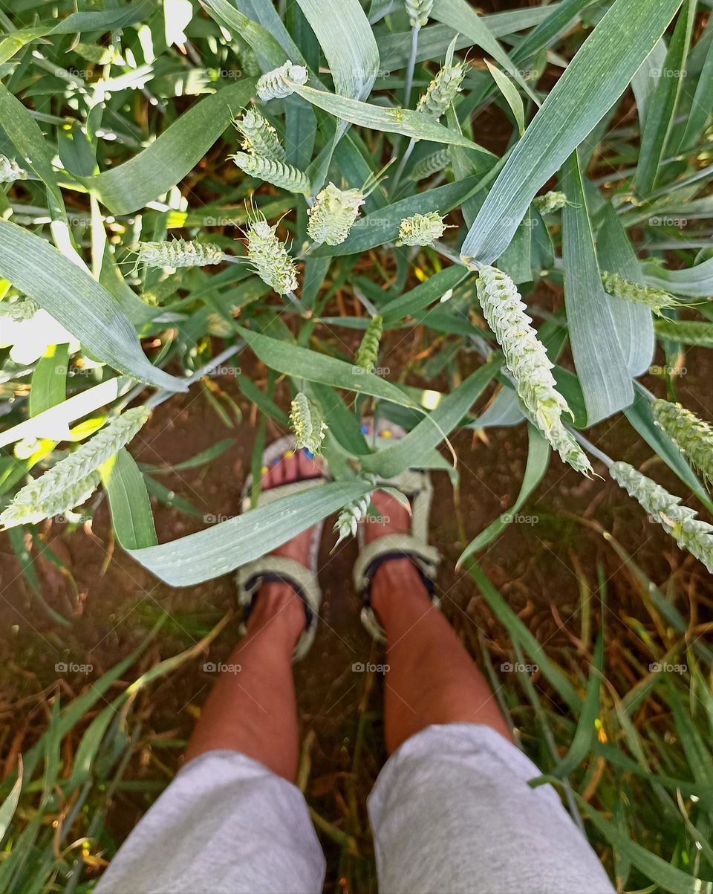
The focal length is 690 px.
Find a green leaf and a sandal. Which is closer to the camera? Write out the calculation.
Green leaf: pixel (589, 307), depth ≈ 36.9 cm
Sandal: pixel (283, 563), depth ≈ 68.1 cm
Depths: 36.9 < 68.1
Answer: green leaf
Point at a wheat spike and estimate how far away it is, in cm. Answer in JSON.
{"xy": [528, 363], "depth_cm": 27.4}
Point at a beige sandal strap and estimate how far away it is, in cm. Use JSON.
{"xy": [290, 577], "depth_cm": 67.9}
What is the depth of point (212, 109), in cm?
36.1
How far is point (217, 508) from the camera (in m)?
0.672
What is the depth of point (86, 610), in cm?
67.4
